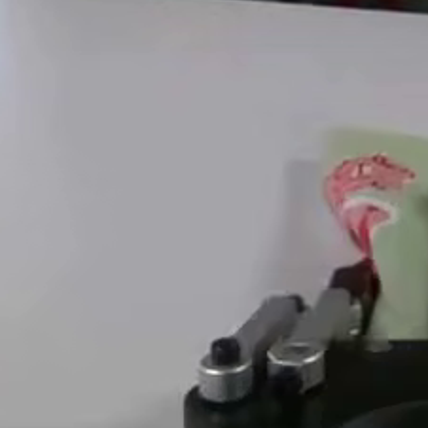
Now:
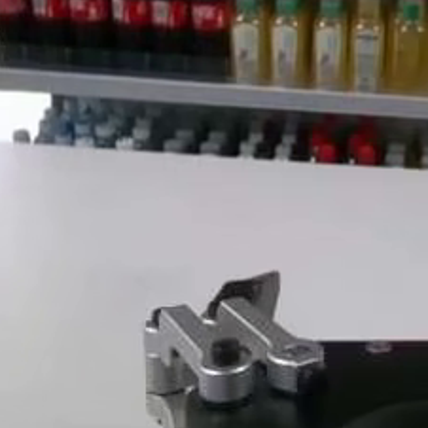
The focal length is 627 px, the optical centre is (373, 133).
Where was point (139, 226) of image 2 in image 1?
[273, 73]
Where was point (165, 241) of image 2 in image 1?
[314, 88]
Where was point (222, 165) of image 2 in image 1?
[328, 15]
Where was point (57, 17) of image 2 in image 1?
out of view
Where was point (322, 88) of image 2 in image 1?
out of view
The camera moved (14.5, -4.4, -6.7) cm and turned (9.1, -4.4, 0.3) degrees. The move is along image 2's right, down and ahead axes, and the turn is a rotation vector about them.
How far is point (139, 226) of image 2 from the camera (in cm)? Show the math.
Same point in image 1: (273, 73)
Lens distortion: small
Corrected for the turn = (273, 73) rotated by (-9.1, 4.4, -0.3) degrees = (322, 173)
Parallax in x = 322 - 139 = 183 px
Pixels from centre = 322 - 373 = -51 px
Depth = (focal length * move right - pixels from centre * move ahead) / parallax = (627 * 14.5 - (-51) * (-6.7)) / 183 = (9091.5 - 341.7) / 183 = 8749.8 / 183 = 47.8 cm
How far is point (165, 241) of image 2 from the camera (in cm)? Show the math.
Same point in image 1: (314, 88)
Lens distortion: small
Corrected for the turn = (314, 88) rotated by (-9.1, 4.4, -0.3) degrees = (362, 188)
Parallax in x = 362 - 165 = 197 px
Pixels from centre = 362 - 373 = -11 px
Depth = (focal length * move right - pixels from centre * move ahead) / parallax = (627 * 14.5 - (-11) * (-6.7)) / 197 = (9091.5 - 73.7) / 197 = 9017.8 / 197 = 45.8 cm
